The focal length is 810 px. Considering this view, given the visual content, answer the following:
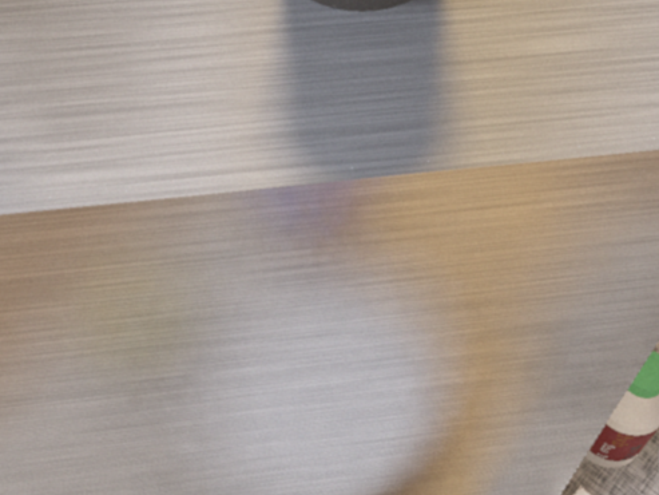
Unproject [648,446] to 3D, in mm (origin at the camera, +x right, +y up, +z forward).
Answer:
(249, -155, 619)

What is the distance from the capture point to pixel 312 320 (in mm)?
287

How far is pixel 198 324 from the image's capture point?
0.924 ft

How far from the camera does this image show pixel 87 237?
23.4 centimetres

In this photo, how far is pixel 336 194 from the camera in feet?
0.747

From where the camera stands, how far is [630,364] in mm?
351

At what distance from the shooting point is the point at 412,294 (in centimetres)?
27.9

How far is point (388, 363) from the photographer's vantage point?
323 mm

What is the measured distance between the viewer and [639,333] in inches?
12.79

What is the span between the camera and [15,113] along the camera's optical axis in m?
0.241

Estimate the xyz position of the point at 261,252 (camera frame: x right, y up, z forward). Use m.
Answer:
(-0.020, -0.001, 0.248)
